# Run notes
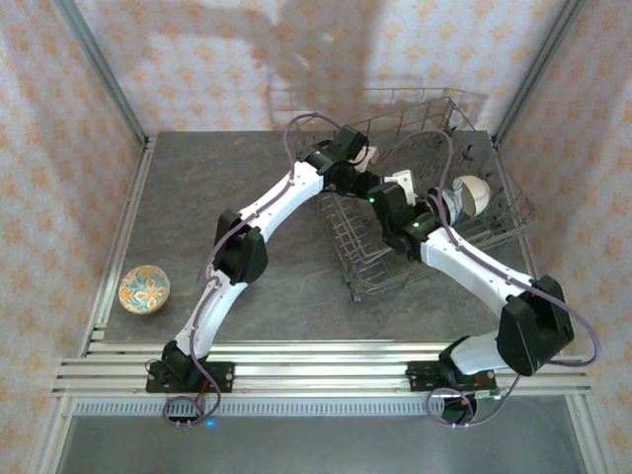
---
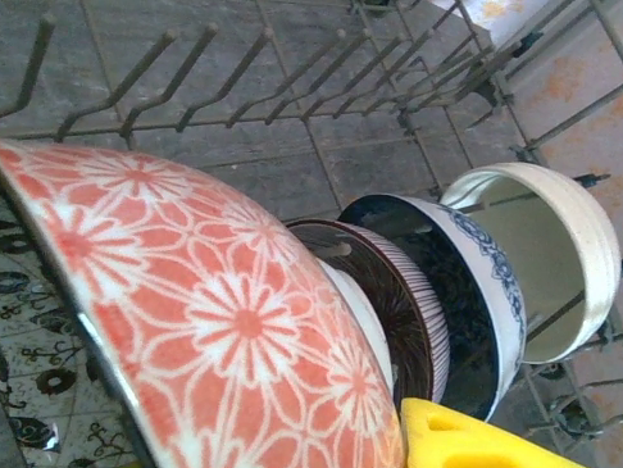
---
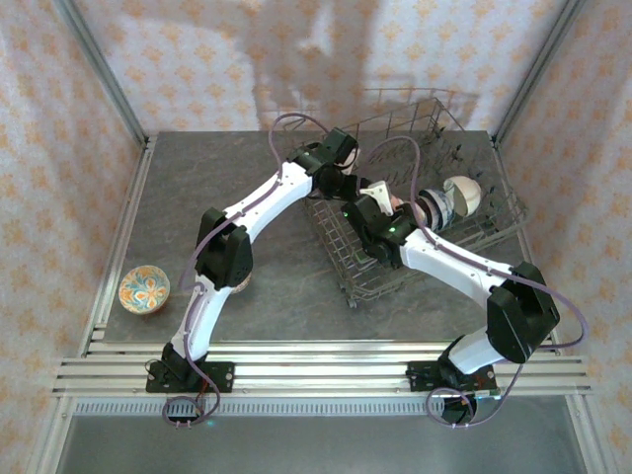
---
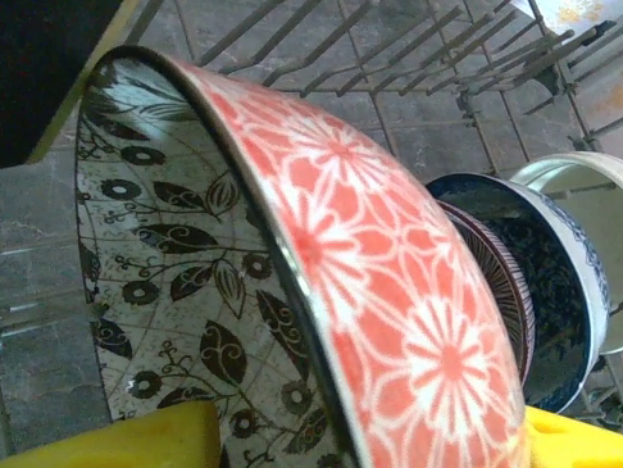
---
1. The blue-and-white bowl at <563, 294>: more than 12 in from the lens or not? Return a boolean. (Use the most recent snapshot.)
false
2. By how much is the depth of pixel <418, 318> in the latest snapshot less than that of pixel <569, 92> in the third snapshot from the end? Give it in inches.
18.1 in
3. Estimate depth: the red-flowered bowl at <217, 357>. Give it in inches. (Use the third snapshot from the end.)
approx. 2.2 in
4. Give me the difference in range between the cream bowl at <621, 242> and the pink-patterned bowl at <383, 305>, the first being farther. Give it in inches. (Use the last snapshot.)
approx. 8.7 in
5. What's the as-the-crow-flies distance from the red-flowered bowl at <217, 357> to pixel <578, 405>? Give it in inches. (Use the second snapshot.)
approx. 15.0 in
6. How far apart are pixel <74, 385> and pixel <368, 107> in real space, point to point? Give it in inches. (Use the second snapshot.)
approx. 13.0 in
